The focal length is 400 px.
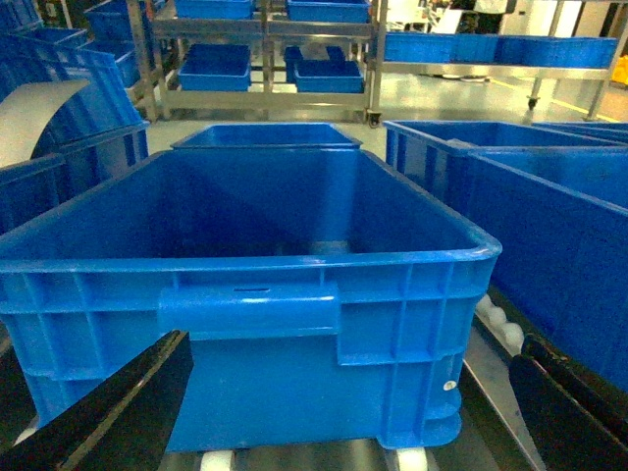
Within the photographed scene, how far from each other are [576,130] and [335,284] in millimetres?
1029

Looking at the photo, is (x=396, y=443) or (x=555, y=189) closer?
(x=396, y=443)

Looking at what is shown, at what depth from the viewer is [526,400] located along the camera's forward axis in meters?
0.099

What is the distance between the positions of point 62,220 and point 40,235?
0.032 meters

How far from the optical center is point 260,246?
67.0 centimetres

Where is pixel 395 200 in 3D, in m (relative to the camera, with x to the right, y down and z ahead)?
(0.085, -0.050, 0.454)

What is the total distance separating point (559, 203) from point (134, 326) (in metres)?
0.417

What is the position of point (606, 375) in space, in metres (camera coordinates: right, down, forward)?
(0.264, 0.121, 0.362)

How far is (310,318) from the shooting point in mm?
232

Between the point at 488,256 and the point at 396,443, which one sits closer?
the point at 488,256

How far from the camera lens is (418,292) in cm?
25.2

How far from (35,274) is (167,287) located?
0.071 meters

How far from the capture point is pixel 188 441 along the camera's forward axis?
11.26 inches

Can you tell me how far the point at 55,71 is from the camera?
0.684 m

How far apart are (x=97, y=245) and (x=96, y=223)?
0.070 feet

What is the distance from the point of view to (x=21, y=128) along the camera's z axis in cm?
54.2

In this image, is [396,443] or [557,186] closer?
[396,443]

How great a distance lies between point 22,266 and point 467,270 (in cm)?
26.2

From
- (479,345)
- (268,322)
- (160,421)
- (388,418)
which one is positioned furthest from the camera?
(479,345)

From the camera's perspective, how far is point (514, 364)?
10.2 centimetres

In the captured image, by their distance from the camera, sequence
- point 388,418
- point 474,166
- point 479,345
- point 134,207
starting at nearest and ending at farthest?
1. point 388,418
2. point 479,345
3. point 134,207
4. point 474,166

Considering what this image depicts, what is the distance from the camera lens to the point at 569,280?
0.408 meters

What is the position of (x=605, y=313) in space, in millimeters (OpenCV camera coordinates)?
(264, 64, 363)
